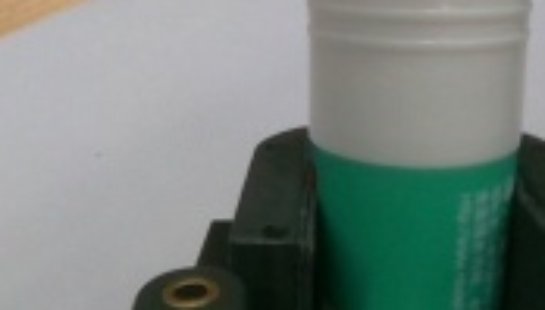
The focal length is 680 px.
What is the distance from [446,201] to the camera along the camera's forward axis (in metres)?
0.079

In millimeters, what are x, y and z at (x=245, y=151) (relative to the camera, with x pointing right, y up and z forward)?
(-10, 1, 267)

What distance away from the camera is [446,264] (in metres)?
0.081

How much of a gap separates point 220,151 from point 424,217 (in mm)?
192

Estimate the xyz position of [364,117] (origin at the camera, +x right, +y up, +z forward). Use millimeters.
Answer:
(11, 4, 79)

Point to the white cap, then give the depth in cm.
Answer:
(421, 39), 7.4 cm

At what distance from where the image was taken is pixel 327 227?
87 millimetres

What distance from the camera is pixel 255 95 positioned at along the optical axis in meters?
0.287

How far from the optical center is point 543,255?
76 mm

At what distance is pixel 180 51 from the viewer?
307 millimetres

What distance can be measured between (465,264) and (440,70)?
0.079 feet

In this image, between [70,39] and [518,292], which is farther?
[70,39]

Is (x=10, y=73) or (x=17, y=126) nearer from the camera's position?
(x=17, y=126)

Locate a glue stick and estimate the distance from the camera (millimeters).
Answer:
(421,161), 78 millimeters

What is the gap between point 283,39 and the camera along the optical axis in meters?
0.311

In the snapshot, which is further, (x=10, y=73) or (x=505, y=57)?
(x=10, y=73)

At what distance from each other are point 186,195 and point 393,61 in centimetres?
18.5

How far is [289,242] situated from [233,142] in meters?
0.197

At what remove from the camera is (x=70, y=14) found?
32.4 cm
